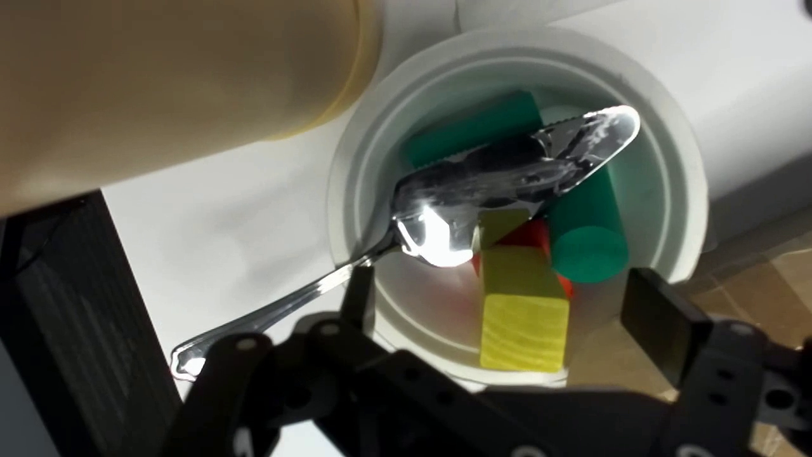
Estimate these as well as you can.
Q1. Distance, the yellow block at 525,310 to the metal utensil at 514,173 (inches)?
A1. 2.4 in

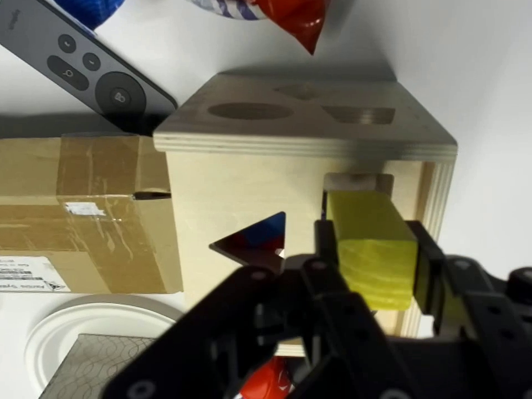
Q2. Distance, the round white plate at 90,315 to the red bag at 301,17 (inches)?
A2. 13.7 in

